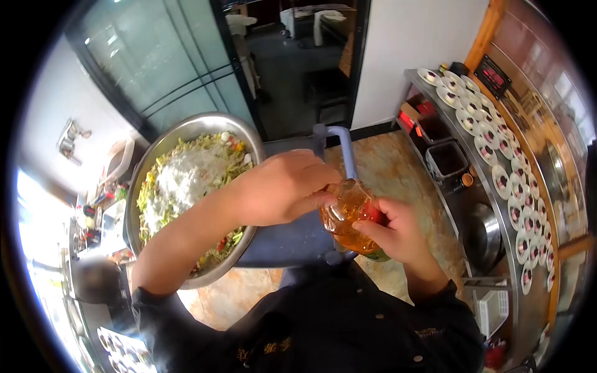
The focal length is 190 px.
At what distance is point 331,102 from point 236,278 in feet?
6.323

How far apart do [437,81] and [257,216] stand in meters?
1.726

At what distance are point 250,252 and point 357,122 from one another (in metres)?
1.656

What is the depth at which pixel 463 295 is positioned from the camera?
49.07 inches

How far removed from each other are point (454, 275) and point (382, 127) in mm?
1826

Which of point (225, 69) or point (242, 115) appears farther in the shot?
point (242, 115)

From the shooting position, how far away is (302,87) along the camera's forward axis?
1983 mm

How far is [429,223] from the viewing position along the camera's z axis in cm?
156.2

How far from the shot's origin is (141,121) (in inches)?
37.34

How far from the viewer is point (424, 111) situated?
152.0cm

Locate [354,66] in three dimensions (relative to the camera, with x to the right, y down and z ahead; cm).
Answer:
(34.4, -96.0, 124.3)

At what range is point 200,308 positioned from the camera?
132.7cm

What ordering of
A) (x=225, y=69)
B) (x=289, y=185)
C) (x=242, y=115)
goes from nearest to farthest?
1. (x=289, y=185)
2. (x=225, y=69)
3. (x=242, y=115)

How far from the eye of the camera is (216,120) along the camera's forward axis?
654 mm

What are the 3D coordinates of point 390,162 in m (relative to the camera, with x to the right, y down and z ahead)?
(0.836, -0.282, 1.854)

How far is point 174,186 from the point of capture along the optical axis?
1.637 ft

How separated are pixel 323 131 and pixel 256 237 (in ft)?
1.465

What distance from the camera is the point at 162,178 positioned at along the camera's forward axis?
0.511 meters

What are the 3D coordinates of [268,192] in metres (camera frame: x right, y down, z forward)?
(-0.044, 0.003, 0.196)

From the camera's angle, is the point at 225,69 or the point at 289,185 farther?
the point at 225,69

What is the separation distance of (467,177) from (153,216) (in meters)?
2.097

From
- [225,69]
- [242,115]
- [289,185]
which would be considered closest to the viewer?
[289,185]
